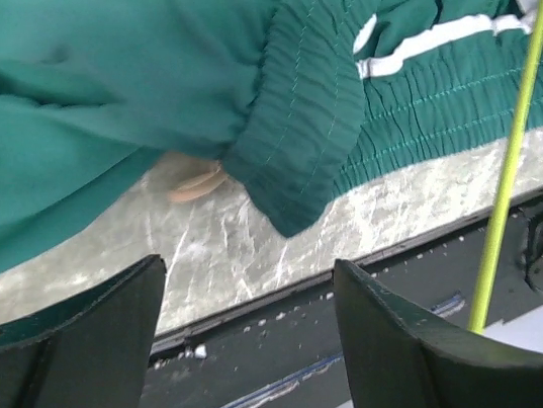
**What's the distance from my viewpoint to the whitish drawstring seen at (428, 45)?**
19.3 cm

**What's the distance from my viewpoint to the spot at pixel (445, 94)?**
20.1 cm

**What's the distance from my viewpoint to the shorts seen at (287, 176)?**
14.8 cm

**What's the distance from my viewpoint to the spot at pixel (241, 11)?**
12.9 cm

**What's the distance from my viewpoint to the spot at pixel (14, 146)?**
15.5 cm

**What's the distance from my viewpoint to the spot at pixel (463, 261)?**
32.5 cm

